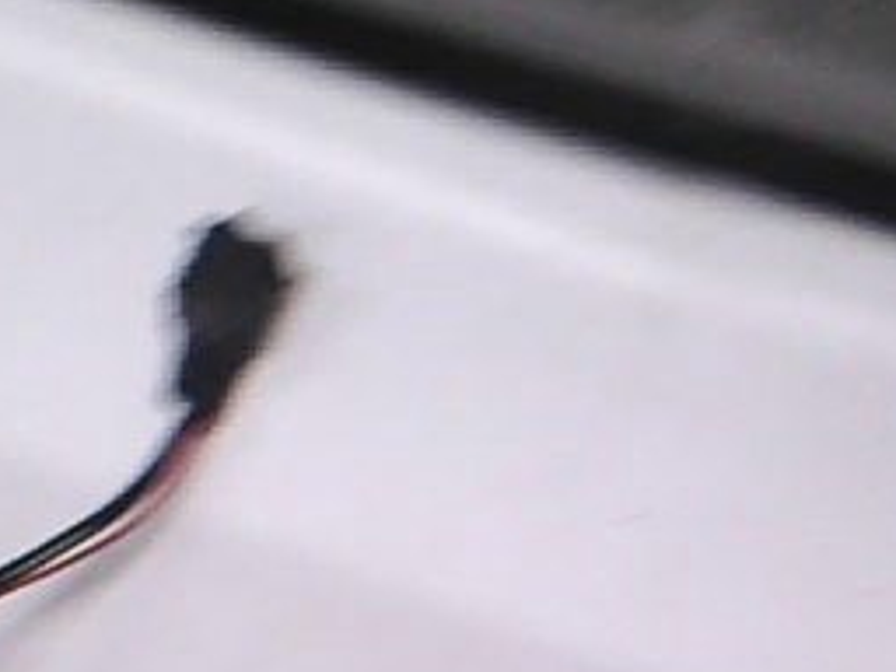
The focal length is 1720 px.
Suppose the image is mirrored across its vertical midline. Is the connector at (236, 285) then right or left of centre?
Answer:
right
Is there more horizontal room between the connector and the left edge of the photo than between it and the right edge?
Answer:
no
